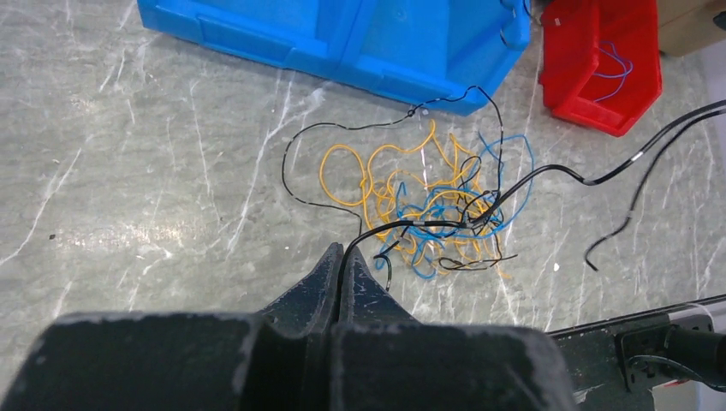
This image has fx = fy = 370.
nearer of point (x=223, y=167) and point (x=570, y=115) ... point (x=223, y=167)
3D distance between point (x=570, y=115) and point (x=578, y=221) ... 0.134 m
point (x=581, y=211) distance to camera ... 0.475 m
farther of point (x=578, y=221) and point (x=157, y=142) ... point (x=578, y=221)
